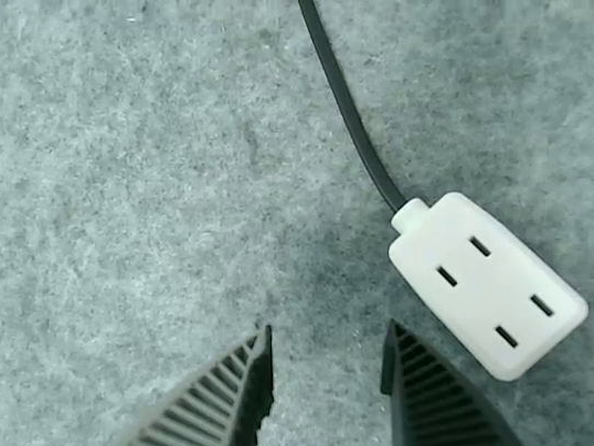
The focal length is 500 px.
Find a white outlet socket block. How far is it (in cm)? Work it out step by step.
Position in the image: (508, 308)
Edges: (405, 204), (550, 349)
Apparent span = √((550 - 405)² + (349 - 204)²) = 205 px
True span ≈ 5.4 cm
Distance from the camera = focal length × true span / apparent span = 500 × 5.4 / 205 = 13.2 cm
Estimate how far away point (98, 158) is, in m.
0.19
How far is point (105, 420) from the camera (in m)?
0.18
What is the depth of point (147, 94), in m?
0.19
